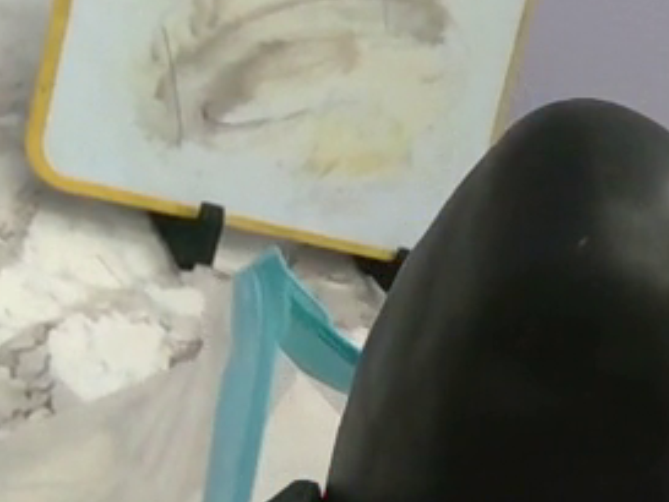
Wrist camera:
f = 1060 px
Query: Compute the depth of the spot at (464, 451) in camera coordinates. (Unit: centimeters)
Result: 11
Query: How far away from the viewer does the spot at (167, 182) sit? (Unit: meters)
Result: 0.55
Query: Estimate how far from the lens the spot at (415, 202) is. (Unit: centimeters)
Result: 66
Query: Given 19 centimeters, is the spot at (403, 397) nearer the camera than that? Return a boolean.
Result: true
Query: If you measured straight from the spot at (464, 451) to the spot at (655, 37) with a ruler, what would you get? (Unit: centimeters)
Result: 71
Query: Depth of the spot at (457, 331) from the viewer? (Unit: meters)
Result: 0.11
